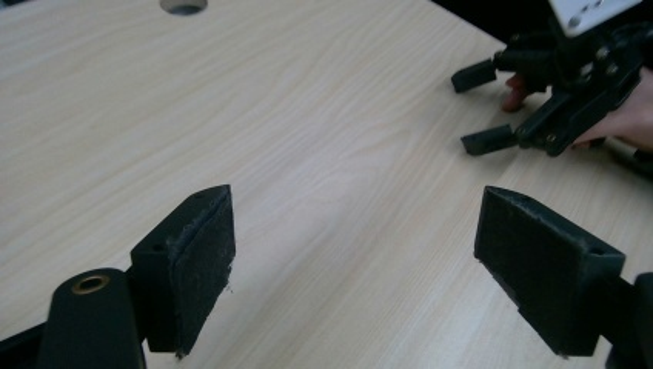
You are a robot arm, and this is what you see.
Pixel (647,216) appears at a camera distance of 305 millimeters.
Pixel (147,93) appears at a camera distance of 292 millimeters.
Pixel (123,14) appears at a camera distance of 338 millimeters.
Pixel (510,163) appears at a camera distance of 313 millimeters.
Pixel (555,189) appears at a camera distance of 305 millimeters.
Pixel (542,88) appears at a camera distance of 326 millimeters.
